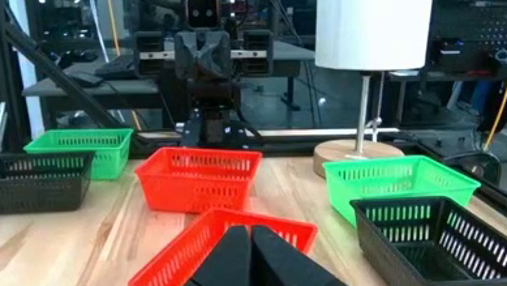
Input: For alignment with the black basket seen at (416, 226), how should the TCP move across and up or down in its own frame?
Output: Shift 21.7 cm to the right and 16.5 cm down.
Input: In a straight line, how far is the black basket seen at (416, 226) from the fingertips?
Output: Estimated at 41.6 cm.
